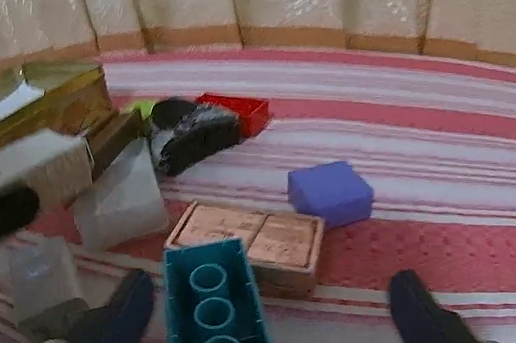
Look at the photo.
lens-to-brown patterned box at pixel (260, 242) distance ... 17.4 centimeters.
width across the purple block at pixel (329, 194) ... 4.7 centimeters.
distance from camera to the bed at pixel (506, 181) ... 23.3 centimeters.
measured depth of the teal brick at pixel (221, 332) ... 11.1 centimeters.
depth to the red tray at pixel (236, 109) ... 29.9 centimeters.
